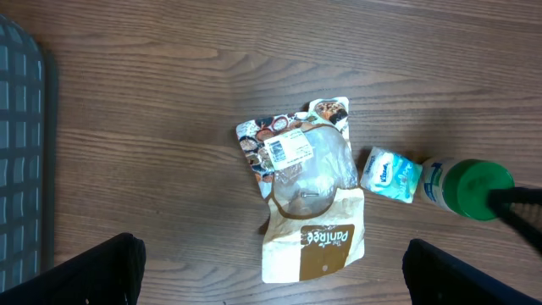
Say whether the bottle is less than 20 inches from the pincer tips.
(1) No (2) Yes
2
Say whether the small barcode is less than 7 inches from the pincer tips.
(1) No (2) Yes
1
